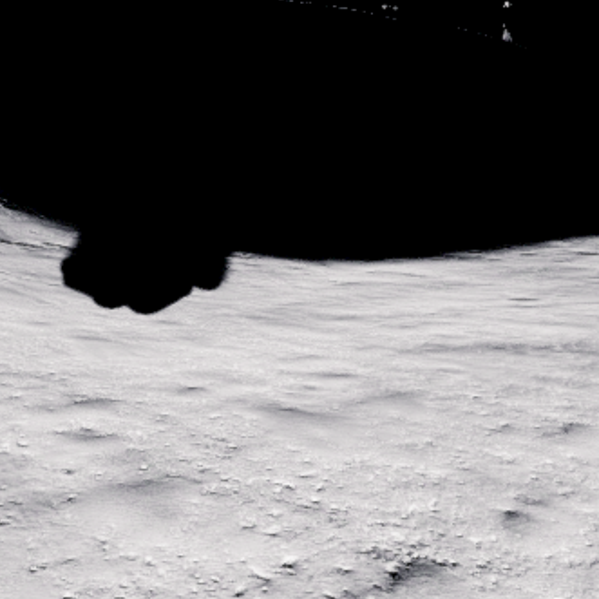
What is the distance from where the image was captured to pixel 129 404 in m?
6.64

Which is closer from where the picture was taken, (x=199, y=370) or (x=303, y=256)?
(x=199, y=370)

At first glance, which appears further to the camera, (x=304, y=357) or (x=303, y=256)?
(x=303, y=256)

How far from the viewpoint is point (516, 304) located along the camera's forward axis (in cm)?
1552

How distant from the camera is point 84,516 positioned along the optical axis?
13.8ft

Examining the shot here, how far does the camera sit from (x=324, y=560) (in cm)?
405

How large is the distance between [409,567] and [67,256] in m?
14.9

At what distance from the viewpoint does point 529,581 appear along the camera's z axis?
408 cm

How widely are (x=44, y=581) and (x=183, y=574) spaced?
33.6 inches

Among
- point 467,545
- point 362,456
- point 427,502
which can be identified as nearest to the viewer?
point 467,545

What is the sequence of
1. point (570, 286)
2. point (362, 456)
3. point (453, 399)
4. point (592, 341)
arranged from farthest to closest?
point (570, 286) → point (592, 341) → point (453, 399) → point (362, 456)

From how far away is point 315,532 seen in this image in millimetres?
4371

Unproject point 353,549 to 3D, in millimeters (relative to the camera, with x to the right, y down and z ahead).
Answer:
(383, 1819, 4226)

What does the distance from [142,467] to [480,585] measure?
2.86m

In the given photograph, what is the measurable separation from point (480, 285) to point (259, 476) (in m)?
14.5

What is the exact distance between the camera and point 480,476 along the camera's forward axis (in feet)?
18.6

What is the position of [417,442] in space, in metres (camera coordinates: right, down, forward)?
(1.27, 1.57, 6.41)

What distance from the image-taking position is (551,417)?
301 inches

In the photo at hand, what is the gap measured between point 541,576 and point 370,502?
4.48ft

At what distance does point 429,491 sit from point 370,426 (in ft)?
5.26

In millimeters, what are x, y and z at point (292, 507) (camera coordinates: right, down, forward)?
(-70, 1693, 4690)

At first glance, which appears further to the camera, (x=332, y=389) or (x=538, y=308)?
(x=538, y=308)

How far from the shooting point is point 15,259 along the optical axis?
14932 mm
